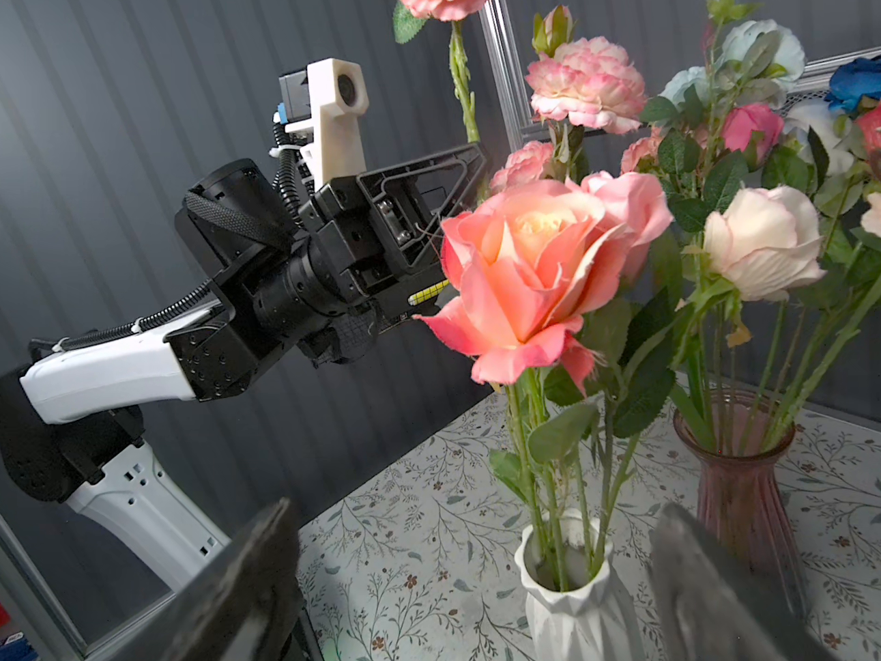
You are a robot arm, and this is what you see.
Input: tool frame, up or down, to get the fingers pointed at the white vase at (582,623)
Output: down
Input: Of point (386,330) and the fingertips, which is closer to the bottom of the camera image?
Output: the fingertips
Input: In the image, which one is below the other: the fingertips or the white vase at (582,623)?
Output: the white vase at (582,623)
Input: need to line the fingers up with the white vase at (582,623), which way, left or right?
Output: right
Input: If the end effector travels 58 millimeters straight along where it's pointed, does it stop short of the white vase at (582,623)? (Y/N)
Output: Y
